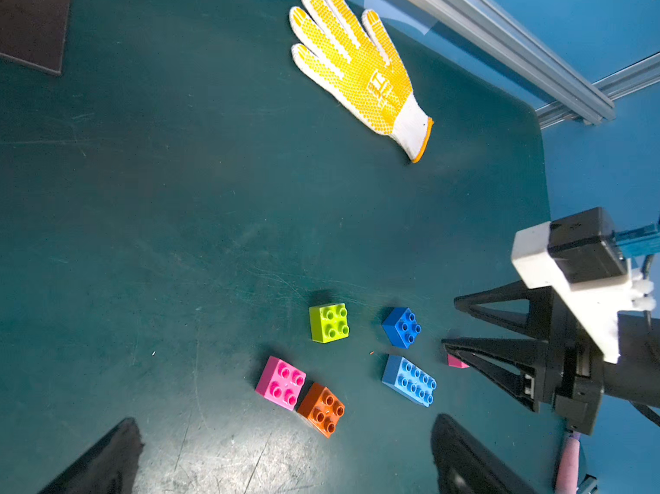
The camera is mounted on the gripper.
How far to the side of the end effector does the yellow-dotted white knit work glove seen at column 358, row 65 lie?
[A] left by 0.08 m
[B] right by 0.08 m
Answer: [B]
How much more forward travel do the fingers need to be level with the yellow-dotted white knit work glove seen at column 358, row 65?
[A] 1.54 m
[B] 0.70 m
[C] 0.32 m
[D] 0.15 m
Answer: [C]
